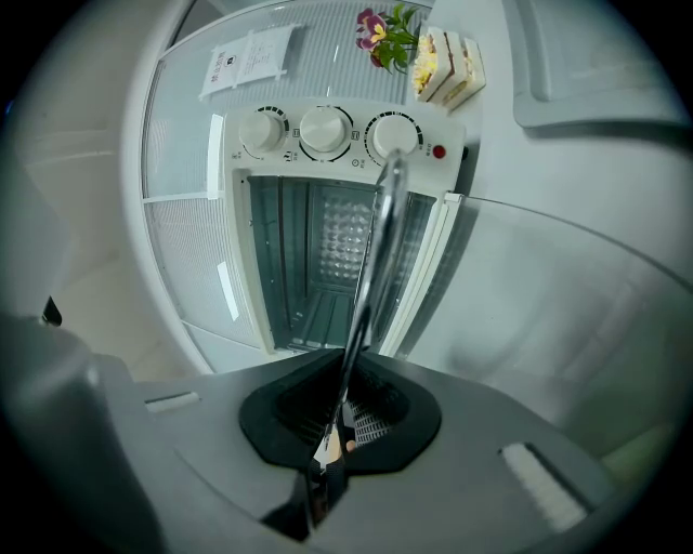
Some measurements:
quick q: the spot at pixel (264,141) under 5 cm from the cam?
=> No.
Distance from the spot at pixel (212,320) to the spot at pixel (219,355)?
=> 57.5 cm.
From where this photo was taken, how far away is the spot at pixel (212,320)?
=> 103.9 cm.
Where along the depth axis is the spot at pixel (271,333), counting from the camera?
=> 28.3 cm.
